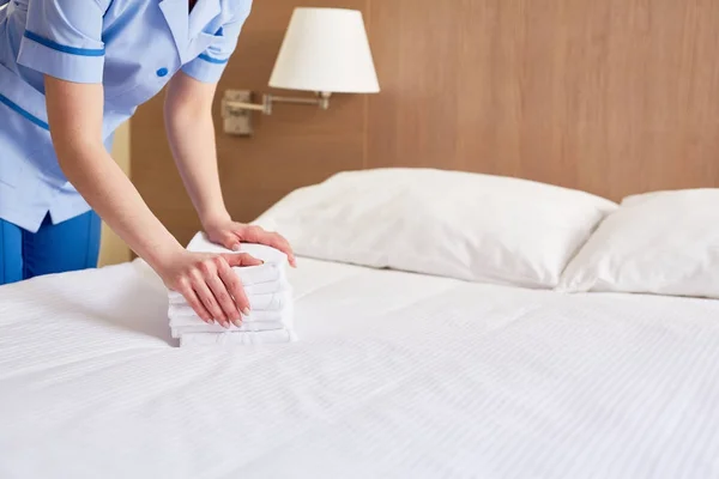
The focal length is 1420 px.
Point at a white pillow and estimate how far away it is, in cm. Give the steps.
Location: (441, 225)
Endpoints: (258, 218), (592, 229)
Size in the image = √((592 - 258)² + (229 - 218)²) = 334 px
Real size ≈ 65.4 cm
Distance from the camera = focal length · real size / size in the image = 1420 · 65.4 / 334 = 278.0 cm
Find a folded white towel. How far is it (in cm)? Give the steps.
Location: (258, 293)
Endpoints: (170, 328), (289, 284)
Size in the image = √((289 - 170)² + (328 - 284)²) = 127 px
Real size ≈ 19.2 cm
Distance from the camera = focal length · real size / size in the image = 1420 · 19.2 / 127 = 214.7 cm
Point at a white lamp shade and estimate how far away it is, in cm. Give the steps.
Location: (326, 53)
Endpoints: (279, 50), (372, 58)
Size in the image = √((372 - 279)² + (58 - 50)²) = 93 px
Real size ≈ 20.4 cm
Distance from the camera = focal length · real size / size in the image = 1420 · 20.4 / 93 = 311.5 cm
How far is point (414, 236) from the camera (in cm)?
275.0
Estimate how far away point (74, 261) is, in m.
2.60
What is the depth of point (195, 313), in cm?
213.3
